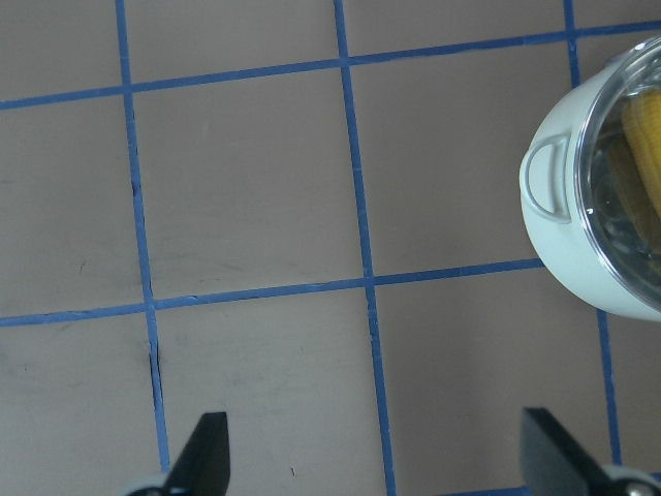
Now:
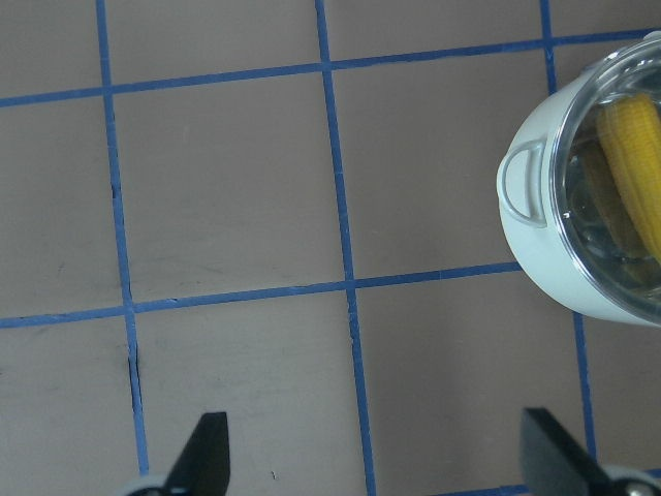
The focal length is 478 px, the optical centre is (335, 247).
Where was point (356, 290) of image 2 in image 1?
[375, 288]
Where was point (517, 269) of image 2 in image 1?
[540, 265]
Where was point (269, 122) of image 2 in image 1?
[287, 119]
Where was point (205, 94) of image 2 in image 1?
[223, 92]
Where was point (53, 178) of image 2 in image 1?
[75, 176]
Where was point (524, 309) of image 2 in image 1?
[546, 307]
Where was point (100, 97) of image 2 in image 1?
[120, 96]
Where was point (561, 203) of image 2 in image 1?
[586, 198]
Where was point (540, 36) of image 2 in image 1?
[563, 28]
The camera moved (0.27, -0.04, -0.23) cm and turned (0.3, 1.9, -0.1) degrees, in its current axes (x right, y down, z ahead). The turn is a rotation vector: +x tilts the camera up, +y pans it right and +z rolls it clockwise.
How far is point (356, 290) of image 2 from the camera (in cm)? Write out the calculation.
Same point in image 1: (375, 288)
Lens distortion: small
Corrected for the turn = (375, 288) rotated by (-0.3, -1.9, 0.1) degrees = (359, 290)
Disparity in x = 359 - 356 = 3 px, too small to triangulate
Depth by eye: about 51.2 cm
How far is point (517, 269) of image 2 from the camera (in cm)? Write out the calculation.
Same point in image 1: (540, 265)
Lens distortion: small
Corrected for the turn = (540, 265) rotated by (-0.3, -1.9, 0.1) degrees = (521, 268)
Disparity in x = 521 - 517 = 4 px, too small to triangulate
Depth by eye: about 51.2 cm
